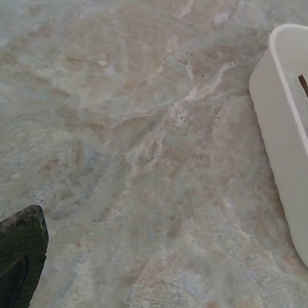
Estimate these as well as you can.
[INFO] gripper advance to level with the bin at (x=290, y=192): 13.5 cm
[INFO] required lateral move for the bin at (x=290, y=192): Right
